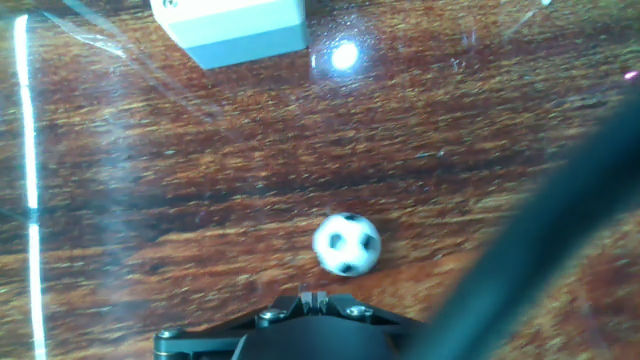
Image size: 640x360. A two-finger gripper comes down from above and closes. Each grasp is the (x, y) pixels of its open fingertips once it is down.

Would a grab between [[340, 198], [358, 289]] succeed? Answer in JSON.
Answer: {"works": true}

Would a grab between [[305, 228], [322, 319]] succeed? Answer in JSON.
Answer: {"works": false, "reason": "slips"}

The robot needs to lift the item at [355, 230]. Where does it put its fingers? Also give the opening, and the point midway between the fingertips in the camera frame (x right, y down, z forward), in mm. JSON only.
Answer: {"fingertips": [[306, 265], [389, 222]], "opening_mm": 57, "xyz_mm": [15, 41, 271]}

